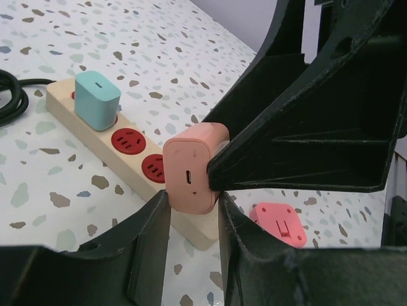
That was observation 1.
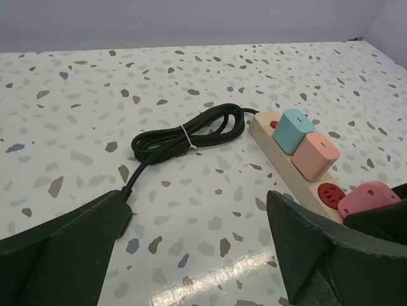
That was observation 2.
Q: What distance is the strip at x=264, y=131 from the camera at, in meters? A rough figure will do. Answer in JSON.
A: {"answer_m": 0.36}
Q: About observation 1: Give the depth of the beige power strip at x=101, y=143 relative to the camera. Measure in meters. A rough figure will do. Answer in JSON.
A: {"answer_m": 0.26}
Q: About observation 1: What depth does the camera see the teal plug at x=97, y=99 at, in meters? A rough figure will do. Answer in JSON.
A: {"answer_m": 0.23}
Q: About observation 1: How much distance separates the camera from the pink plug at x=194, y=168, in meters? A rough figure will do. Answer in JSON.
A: {"answer_m": 0.13}
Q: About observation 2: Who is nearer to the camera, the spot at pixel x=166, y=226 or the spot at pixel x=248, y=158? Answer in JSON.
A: {"answer": "spot at pixel x=166, y=226"}
